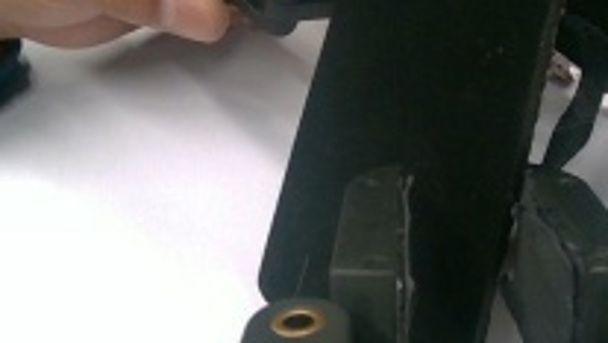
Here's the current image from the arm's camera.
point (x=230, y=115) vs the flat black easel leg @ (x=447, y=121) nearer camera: the flat black easel leg @ (x=447, y=121)
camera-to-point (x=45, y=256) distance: 20 centimeters
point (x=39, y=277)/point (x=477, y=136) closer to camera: point (x=477, y=136)
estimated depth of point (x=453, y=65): 9 centimeters
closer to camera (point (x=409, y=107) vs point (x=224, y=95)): point (x=409, y=107)
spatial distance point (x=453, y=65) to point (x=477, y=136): 1 centimeter
